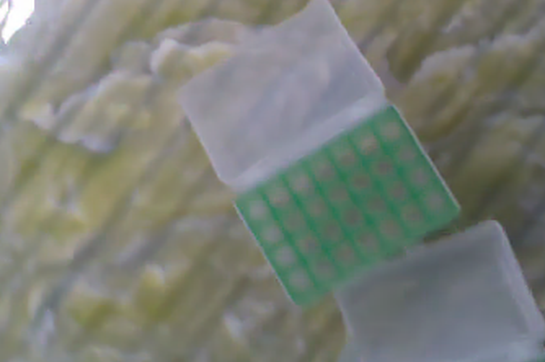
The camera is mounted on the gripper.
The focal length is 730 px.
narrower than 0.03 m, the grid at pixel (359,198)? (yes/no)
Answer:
No
